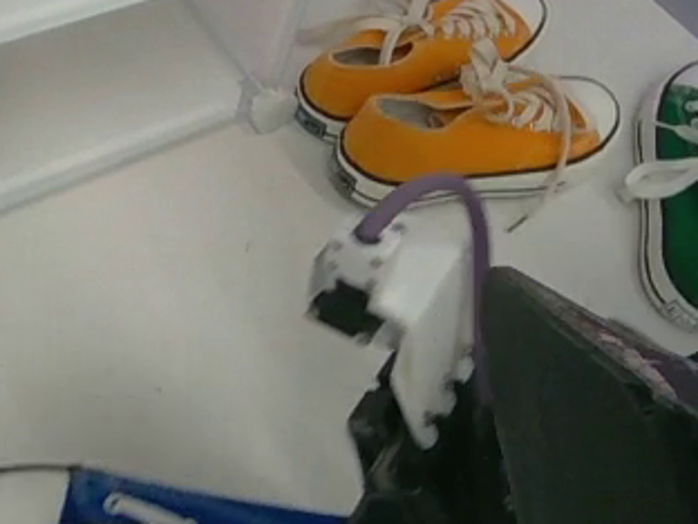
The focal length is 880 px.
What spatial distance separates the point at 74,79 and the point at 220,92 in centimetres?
10.5

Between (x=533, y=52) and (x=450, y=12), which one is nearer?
(x=450, y=12)

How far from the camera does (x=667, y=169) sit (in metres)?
0.67

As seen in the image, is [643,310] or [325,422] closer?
[325,422]

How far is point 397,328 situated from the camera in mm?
303

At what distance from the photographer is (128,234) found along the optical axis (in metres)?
0.55

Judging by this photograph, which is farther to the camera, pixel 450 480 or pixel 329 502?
pixel 329 502

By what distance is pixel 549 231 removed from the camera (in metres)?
0.66

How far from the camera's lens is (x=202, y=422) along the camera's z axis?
50.4 cm

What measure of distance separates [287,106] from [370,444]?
34.8 cm

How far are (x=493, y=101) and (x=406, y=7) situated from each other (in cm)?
13.8

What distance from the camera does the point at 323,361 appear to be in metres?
0.55

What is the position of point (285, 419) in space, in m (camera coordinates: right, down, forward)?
(-0.038, 0.091, 0.521)

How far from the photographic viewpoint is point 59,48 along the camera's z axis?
0.59 meters

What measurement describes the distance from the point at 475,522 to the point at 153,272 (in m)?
0.29

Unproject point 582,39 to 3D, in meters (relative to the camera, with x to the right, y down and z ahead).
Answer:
(0.204, -0.197, 0.783)

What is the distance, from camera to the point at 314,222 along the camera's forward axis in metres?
0.60

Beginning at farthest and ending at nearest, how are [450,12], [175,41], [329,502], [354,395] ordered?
[450,12], [175,41], [354,395], [329,502]

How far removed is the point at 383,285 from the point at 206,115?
34.2 cm

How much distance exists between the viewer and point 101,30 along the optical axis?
614 mm

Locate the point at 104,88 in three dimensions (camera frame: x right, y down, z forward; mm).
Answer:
(-171, -121, 589)

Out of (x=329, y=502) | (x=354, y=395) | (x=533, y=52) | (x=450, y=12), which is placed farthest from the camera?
(x=533, y=52)

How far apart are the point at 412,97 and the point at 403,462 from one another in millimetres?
342
